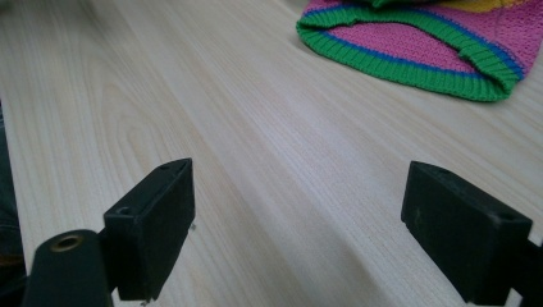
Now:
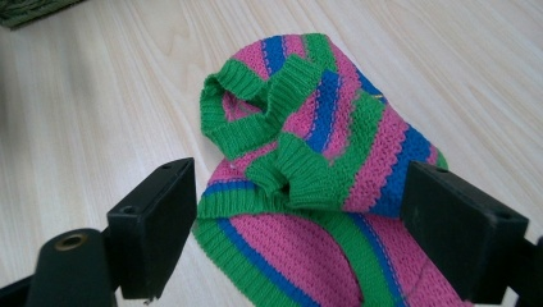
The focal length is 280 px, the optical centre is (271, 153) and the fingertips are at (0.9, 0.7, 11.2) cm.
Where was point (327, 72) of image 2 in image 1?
out of view
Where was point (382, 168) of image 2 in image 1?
out of view
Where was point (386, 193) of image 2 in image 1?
out of view
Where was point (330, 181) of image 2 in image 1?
out of view
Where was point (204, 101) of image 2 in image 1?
out of view
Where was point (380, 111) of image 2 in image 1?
out of view
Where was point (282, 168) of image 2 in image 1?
out of view
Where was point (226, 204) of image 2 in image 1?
[323, 17]
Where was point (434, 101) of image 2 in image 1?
out of view
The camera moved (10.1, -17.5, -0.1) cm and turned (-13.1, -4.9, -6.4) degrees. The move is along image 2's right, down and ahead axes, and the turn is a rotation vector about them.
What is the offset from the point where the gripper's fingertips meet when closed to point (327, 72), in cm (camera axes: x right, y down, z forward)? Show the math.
Match in image 1: out of view, so can't triangulate
Depth by eye ≈ 16.8 cm
Right of the camera = (x - centre x) · depth / focal length = (327 - 271) · 16.8 / 280 = 3.4 cm
Down from the camera = (y - centre y) · depth / focal length = (72 - 153) · 16.8 / 280 = -4.9 cm
From the fingertips = (right, down, depth) - fingertips = (3.4, -4.9, 16.8) - (0.9, 0.7, 11.2) = (2.5, -5.6, 5.6) cm
Would closing now pinch that exact spot? no
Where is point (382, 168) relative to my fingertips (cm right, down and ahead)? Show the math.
Match in image 1: out of view, so can't triangulate
Depth by eye ≈ 14.3 cm
Right of the camera = (x - centre x) · depth / focal length = (382 - 271) · 14.3 / 280 = 5.7 cm
Down from the camera = (y - centre y) · depth / focal length = (168 - 153) · 14.3 / 280 = 0.8 cm
From the fingertips = (right, down, depth) - fingertips = (5.7, 0.8, 14.3) - (0.9, 0.7, 11.2) = (4.8, 0.1, 3.1) cm
Would closing now pinch that exact spot? no
